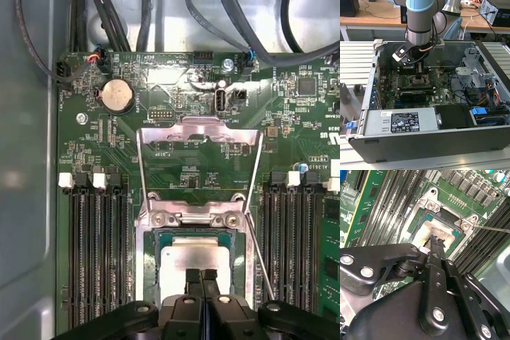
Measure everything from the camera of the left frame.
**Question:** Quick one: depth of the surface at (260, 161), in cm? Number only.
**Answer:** 17.7

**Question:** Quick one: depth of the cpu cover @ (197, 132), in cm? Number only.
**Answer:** 17.5

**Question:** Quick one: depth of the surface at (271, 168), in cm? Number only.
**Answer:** 17.8

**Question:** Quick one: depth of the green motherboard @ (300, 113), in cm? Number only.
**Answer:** 17.8

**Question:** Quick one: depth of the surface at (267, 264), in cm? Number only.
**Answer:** 17.6

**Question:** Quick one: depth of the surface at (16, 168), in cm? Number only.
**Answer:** 14.8

